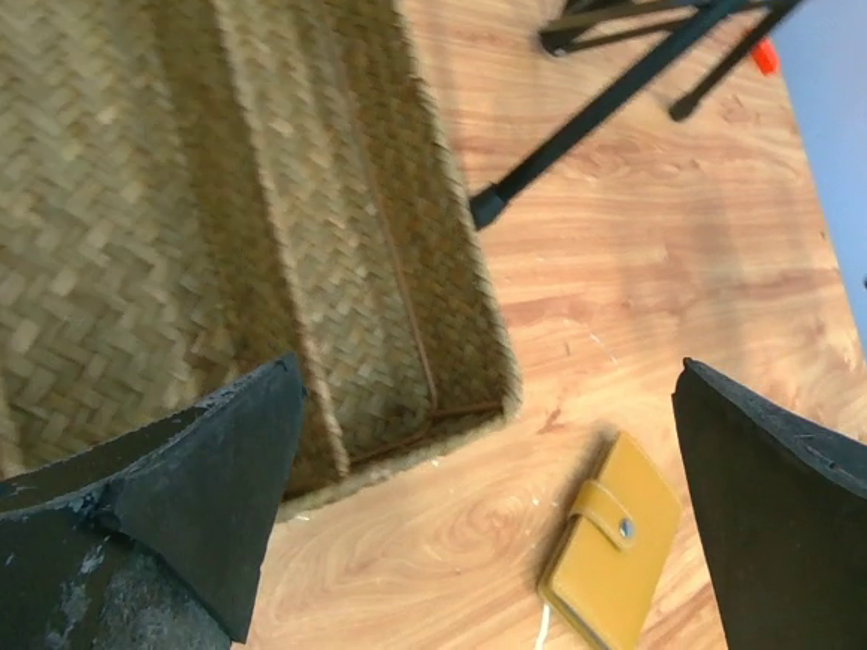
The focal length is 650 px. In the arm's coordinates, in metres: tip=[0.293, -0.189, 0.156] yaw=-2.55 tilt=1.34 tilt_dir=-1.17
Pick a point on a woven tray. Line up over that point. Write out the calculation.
Woven tray: at (159, 195)
Spot straight below the gripper: (318, 427)
Gap right in the picture ~ -0.056 m
Gap up in the picture ~ 0.089 m
Picture right, in the arm's axes = (cos(yaw), sin(yaw)) = (cos(-2.55), sin(-2.55)) = (-0.830, -0.558)
Picture up, in the arm's axes = (-sin(yaw), cos(yaw)) = (0.558, -0.830)
Move = gap right * picture right + gap up * picture up = -0.056 * (-0.830, -0.558) + 0.089 * (0.558, -0.830) = (0.096, -0.043) m
New position = tip + move = (0.293, -0.189) + (0.096, -0.043) = (0.389, -0.232) m
Length of the move = sqrt(0.096**2 + (-0.043)**2) = 0.105 m
Lined up already (within 0.02 m)? 0.105 >= 0.02, so no
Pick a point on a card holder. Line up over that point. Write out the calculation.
Card holder: at (600, 579)
Spot straight below the gripper: (318, 427)
Gap right in the picture ~ 0.181 m
Gap up in the picture ~ -0.049 m
Picture right, in the arm's axes = (cos(yaw), sin(yaw)) = (cos(-2.55), sin(-2.55)) = (-0.830, -0.558)
Picture up, in the arm's axes = (-sin(yaw), cos(yaw)) = (0.558, -0.830)
Move = gap right * picture right + gap up * picture up = 0.181 * (-0.830, -0.558) + (-0.049) * (0.558, -0.830) = (-0.178, -0.060) m
New position = tip + move = (0.293, -0.189) + (-0.178, -0.060) = (0.115, -0.249) m
Length of the move = sqrt((-0.178)**2 + (-0.060)**2) = 0.188 m
Lined up already (within 0.02 m)? 0.188 >= 0.02, so no
